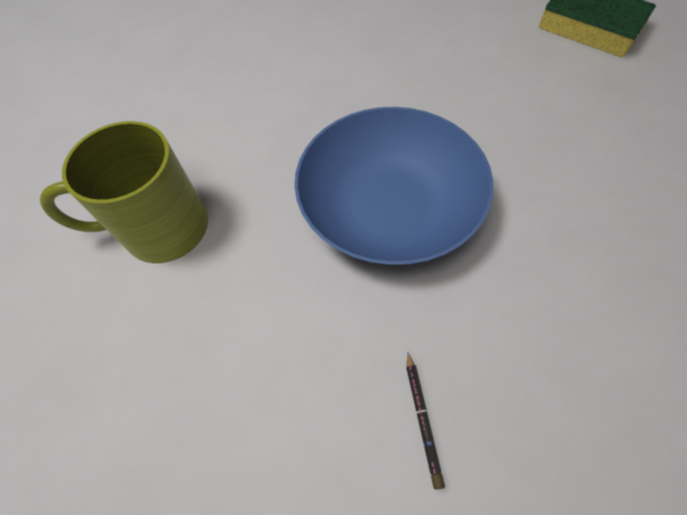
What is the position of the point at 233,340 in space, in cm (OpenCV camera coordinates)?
(-9.2, 6.9, 35.7)

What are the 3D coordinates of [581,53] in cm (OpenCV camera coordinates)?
(28.0, -23.9, 50.5)

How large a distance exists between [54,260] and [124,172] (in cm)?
10.8

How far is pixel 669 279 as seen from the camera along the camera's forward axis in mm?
366

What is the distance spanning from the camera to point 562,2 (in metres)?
0.505

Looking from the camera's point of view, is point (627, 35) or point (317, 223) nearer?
point (317, 223)

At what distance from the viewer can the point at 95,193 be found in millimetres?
367

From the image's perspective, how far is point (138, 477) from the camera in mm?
311

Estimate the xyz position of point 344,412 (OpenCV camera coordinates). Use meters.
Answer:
(0.001, 0.118, 0.326)

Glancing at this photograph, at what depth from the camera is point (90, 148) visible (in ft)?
1.151

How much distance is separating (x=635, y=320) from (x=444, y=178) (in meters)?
0.200

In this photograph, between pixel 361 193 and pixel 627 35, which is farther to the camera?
pixel 627 35

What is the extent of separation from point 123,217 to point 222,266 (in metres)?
0.094

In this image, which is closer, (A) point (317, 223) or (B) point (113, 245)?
(A) point (317, 223)

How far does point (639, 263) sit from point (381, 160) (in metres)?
0.249

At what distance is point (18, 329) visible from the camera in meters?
0.371

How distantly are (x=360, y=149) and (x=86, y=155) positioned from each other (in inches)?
9.48

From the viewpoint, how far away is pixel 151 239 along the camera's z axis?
0.361m

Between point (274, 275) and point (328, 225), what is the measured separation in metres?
0.066

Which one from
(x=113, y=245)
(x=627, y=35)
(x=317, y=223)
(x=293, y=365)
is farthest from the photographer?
(x=627, y=35)

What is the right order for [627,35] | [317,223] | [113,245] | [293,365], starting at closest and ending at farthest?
1. [293,365]
2. [317,223]
3. [113,245]
4. [627,35]

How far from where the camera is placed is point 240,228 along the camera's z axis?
1.344 ft

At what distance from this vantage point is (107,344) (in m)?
0.361
